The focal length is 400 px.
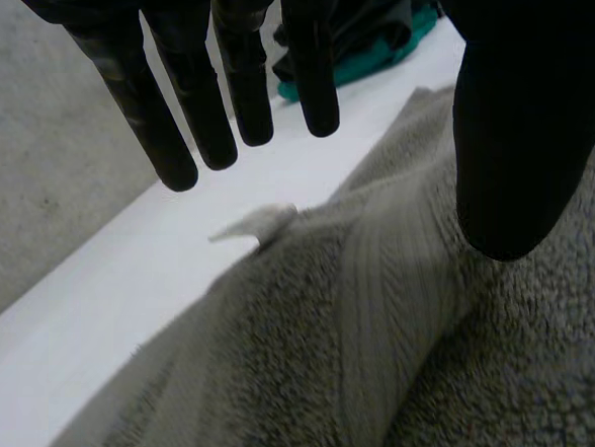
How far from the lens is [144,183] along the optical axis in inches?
26.93

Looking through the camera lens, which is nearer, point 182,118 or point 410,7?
point 410,7

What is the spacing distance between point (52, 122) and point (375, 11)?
0.48 m

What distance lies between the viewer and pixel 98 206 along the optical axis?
0.62 meters

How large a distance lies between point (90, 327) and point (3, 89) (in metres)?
0.42

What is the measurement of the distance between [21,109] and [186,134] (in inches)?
10.79

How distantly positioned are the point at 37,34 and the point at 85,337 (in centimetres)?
50.9

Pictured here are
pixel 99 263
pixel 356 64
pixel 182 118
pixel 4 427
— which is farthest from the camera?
pixel 182 118

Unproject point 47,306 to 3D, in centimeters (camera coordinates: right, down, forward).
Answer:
(-26.2, 8.7, 42.0)

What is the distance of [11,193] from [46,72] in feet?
0.62

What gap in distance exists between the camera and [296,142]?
43.9 cm

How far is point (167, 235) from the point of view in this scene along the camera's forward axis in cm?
40.0

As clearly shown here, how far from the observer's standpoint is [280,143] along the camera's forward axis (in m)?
0.47

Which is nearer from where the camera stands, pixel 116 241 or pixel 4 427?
pixel 4 427

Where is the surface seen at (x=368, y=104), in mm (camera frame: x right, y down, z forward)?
(76, -126, 420)

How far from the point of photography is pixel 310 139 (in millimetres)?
422

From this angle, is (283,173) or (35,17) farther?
(35,17)

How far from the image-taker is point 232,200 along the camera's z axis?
15.24 inches

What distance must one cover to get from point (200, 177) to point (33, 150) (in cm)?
24.2

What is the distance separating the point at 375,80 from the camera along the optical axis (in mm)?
488

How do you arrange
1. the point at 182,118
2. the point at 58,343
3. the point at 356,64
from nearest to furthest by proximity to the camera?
the point at 58,343, the point at 356,64, the point at 182,118

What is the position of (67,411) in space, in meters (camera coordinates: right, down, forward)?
(-0.131, 0.107, 0.228)

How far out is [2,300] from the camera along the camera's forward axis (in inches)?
19.99
